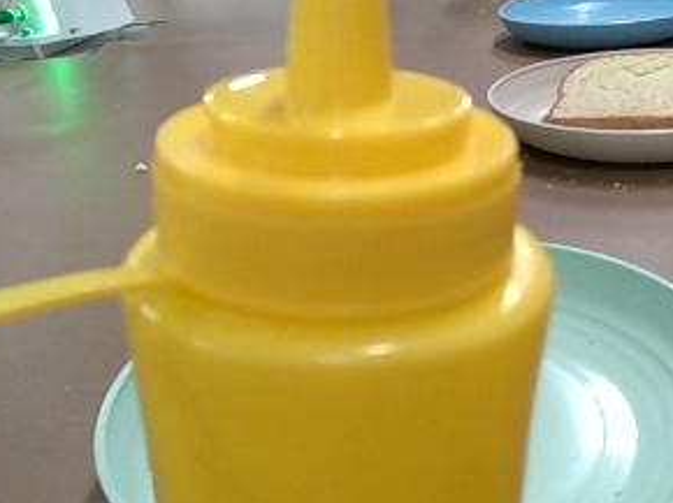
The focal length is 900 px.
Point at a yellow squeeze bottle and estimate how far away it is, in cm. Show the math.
Pixel: (337, 332)
Endpoints: (126, 299), (551, 299)
Span in the image = 551 - 126 = 425 px
Real span ≈ 4.4 cm
Distance = focal length · real span / span in the image = 900 · 4.4 / 425 = 9.3 cm
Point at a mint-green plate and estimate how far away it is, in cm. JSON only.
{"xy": [641, 397], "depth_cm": 29.1}
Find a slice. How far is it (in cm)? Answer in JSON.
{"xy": [657, 89], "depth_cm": 57.2}
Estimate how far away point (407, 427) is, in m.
0.089
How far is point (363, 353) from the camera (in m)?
0.085
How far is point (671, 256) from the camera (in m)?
0.403
